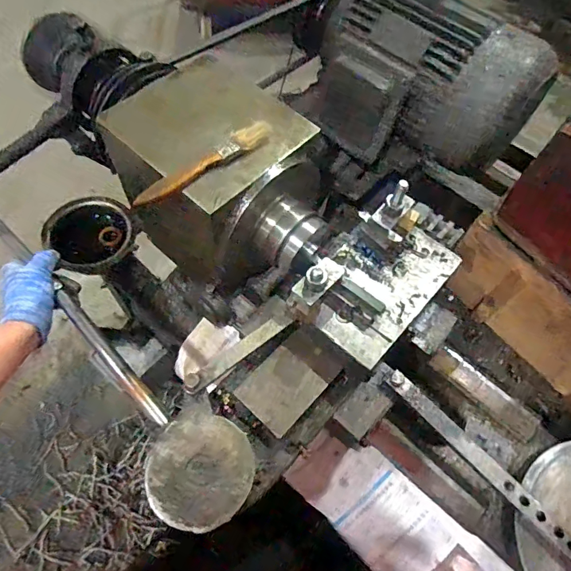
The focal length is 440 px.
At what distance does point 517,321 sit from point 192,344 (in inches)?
18.33

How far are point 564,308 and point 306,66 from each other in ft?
1.669

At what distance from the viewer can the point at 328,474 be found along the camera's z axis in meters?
0.567

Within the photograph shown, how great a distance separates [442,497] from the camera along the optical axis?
17.71 inches

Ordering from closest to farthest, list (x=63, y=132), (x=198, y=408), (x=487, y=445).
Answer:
(x=198, y=408) < (x=487, y=445) < (x=63, y=132)

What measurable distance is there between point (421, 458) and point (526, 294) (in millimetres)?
269

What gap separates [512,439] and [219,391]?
13.06 inches

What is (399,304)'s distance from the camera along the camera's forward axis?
469 mm

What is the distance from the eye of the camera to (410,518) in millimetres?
518

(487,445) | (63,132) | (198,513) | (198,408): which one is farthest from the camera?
(63,132)

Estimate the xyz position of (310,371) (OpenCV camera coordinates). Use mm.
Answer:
(27, 92, 467)

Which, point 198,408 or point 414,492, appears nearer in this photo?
point 198,408

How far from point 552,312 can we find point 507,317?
6.9 cm

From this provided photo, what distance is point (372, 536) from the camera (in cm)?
52.5

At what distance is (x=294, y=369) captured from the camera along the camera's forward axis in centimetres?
46.8

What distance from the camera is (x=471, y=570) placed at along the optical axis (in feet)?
1.637

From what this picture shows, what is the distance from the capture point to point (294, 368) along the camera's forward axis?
468 millimetres

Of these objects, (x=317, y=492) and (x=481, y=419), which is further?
(x=317, y=492)

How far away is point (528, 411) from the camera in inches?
19.29

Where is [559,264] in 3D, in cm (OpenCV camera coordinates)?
(32.9, -2.5, 52.4)

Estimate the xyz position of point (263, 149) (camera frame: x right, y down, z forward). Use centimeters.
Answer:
(-2.2, -13.6, 43.5)

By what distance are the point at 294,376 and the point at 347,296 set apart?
10.2 cm

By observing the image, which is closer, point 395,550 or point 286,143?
point 286,143
